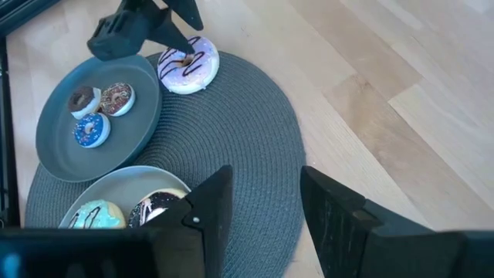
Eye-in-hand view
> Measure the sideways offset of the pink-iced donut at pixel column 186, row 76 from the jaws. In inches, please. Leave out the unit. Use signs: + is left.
3.4
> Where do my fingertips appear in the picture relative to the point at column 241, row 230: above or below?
above
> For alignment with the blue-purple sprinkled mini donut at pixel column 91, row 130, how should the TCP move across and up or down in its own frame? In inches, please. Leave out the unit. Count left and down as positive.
8.6, 2.0
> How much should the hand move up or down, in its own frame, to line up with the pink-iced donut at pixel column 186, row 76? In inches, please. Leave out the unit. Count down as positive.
-0.8
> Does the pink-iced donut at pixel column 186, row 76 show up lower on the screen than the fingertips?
no
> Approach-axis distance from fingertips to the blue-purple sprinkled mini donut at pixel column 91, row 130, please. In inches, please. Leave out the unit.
8.5
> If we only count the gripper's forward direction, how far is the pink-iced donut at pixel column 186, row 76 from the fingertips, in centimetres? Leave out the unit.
21.8
